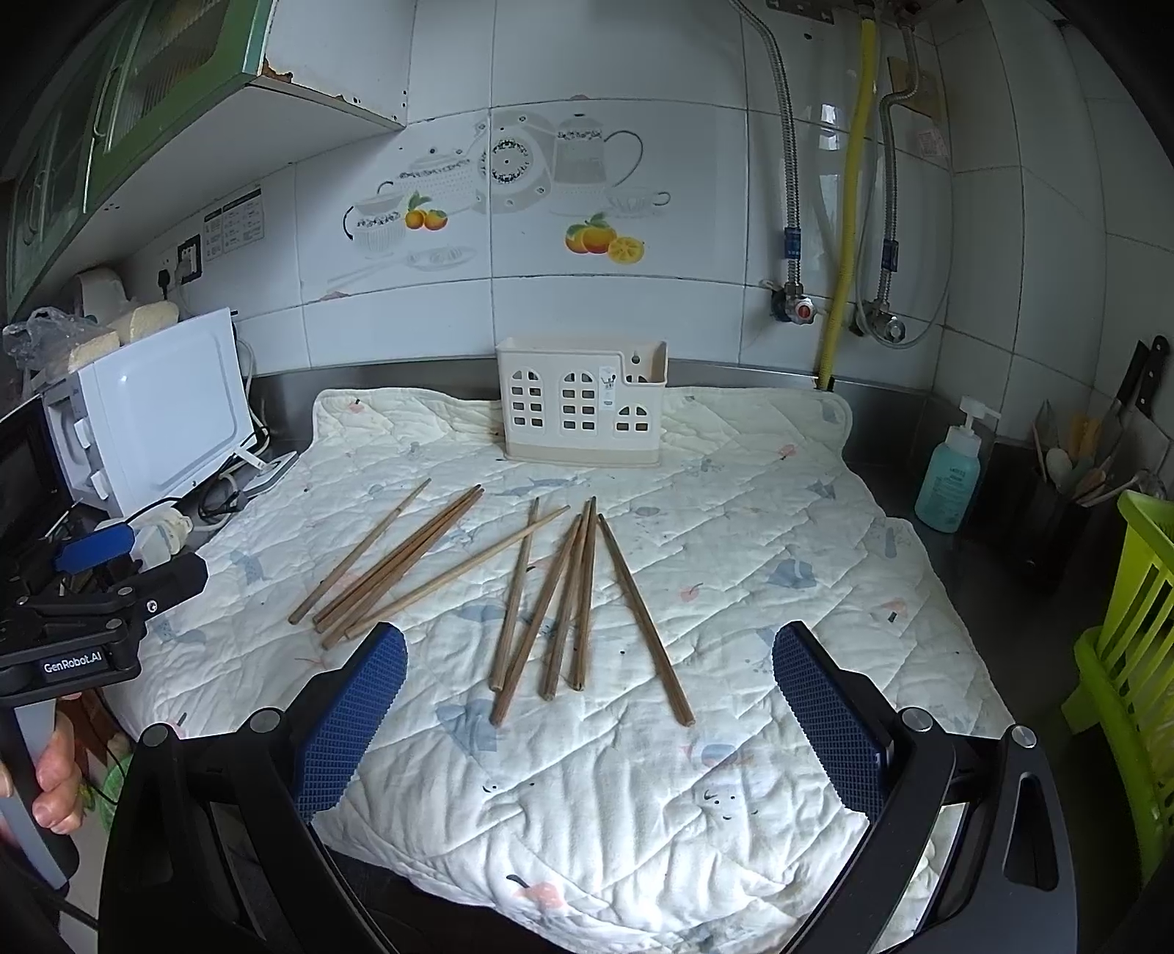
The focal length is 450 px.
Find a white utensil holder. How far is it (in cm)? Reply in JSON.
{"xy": [577, 398], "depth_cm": 50.0}
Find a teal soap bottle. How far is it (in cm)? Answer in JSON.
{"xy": [952, 475], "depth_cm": 39.2}
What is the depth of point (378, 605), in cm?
32.8
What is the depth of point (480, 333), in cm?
58.0
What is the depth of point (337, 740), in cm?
6.8
